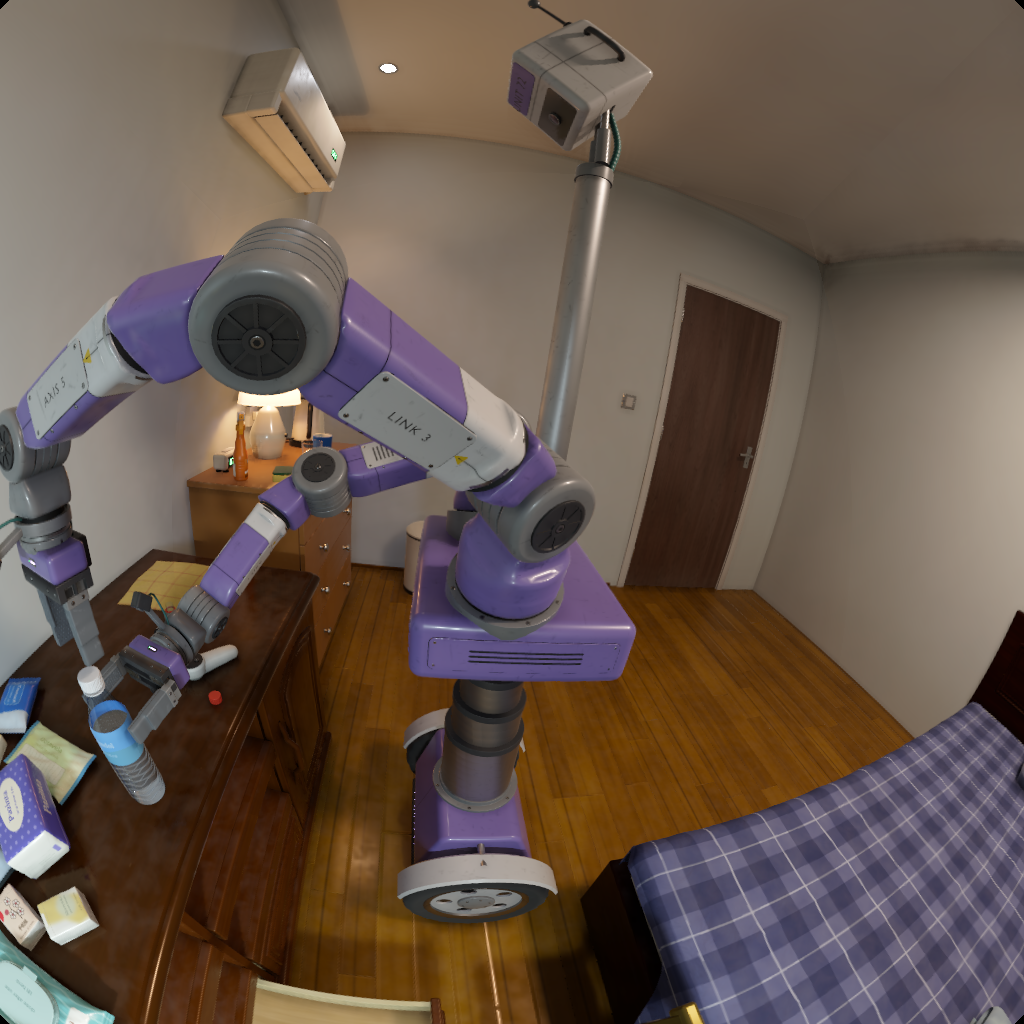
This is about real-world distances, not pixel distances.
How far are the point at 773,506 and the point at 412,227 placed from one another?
9.882 feet

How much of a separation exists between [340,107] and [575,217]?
6.821 ft

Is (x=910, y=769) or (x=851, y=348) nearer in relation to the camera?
(x=910, y=769)

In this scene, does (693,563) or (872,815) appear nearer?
(872,815)

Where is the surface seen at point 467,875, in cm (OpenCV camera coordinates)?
(-8.7, 71.4, 63.7)

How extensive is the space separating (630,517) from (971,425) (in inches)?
85.23

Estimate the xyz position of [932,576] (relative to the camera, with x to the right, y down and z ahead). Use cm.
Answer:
(221.7, 34.0, 149.3)

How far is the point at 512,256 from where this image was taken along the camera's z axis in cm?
205.2

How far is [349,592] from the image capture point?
87.48 inches

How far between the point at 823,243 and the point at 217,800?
3630mm

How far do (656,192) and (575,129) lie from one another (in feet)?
7.095

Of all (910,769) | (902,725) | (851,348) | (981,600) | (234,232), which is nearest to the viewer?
(910,769)

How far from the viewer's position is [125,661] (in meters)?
0.394

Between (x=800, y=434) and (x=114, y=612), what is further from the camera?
(x=800, y=434)

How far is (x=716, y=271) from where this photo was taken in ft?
7.199

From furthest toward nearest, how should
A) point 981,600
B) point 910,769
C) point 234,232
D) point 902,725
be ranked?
point 902,725, point 981,600, point 234,232, point 910,769

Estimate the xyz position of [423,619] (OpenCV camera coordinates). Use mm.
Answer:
(-106, 128, 498)

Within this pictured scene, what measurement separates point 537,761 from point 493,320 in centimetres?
208.0

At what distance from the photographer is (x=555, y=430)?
0.605 m

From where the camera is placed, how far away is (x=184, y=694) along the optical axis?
1.858 ft

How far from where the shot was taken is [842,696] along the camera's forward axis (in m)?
1.760

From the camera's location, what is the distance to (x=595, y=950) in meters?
0.675

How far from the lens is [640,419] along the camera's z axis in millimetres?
2456
